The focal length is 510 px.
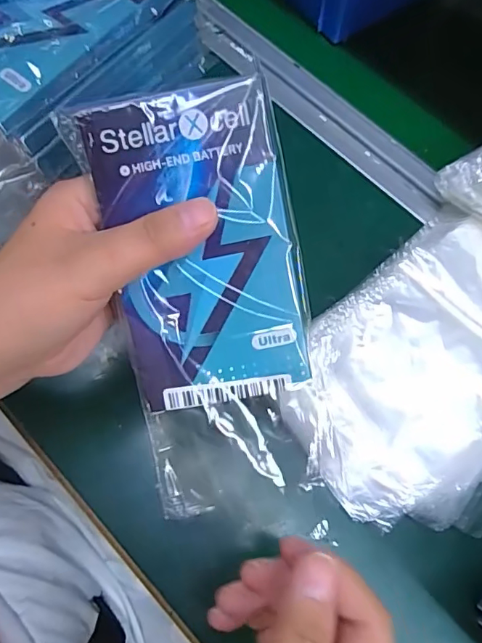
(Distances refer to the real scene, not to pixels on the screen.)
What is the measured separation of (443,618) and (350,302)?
0.18m

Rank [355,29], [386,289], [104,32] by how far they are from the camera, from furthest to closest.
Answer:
[355,29], [386,289], [104,32]

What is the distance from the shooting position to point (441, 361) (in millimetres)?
304

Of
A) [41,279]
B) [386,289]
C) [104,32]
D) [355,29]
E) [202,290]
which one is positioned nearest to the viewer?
[41,279]

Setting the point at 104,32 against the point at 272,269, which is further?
the point at 104,32

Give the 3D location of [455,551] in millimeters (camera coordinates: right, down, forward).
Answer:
(123, 131, 286)

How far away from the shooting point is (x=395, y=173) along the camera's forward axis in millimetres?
393

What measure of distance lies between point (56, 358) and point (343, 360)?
0.16m

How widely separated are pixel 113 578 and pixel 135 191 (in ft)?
1.01

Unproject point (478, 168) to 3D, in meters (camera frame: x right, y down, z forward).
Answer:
(0.149, -0.096, 0.323)

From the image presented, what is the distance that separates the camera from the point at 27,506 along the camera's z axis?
35.8cm

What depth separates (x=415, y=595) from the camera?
279 mm

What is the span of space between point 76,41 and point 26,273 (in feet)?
0.45

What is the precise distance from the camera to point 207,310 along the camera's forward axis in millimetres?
226

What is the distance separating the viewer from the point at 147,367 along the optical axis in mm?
232

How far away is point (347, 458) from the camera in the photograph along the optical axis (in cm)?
29.6

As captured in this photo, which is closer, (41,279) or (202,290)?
(41,279)

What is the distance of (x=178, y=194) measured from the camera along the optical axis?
214mm

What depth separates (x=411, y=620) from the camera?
0.28 m

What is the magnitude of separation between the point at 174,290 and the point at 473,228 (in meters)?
0.22

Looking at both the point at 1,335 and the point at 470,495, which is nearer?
the point at 1,335

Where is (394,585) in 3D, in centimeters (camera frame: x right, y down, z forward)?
(8.6, 14.8, 27.9)

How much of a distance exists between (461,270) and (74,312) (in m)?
0.24
